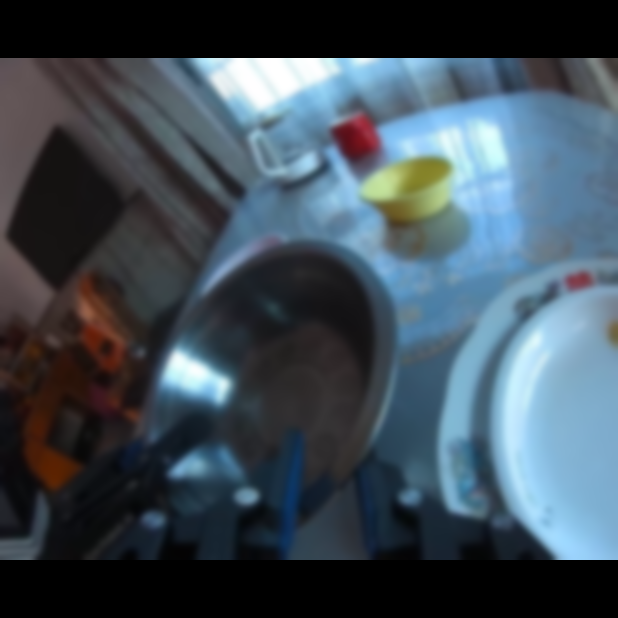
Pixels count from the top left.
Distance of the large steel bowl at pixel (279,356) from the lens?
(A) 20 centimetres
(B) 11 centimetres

A

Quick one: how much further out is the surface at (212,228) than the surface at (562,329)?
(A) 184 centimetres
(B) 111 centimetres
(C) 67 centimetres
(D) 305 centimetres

B

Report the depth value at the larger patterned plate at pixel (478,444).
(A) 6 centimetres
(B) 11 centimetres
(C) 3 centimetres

B

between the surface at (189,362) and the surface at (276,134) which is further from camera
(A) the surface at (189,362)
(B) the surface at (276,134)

B

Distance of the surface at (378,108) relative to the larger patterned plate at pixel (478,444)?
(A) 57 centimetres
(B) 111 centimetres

B

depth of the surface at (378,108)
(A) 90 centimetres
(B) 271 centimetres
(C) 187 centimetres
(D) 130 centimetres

A

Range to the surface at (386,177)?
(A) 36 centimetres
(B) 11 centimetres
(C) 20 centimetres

A

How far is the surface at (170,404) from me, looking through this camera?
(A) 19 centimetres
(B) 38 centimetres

A

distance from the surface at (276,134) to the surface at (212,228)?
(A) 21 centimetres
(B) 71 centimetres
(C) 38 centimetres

B

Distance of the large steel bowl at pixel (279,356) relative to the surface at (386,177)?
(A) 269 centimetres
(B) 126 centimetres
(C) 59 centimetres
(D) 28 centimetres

D

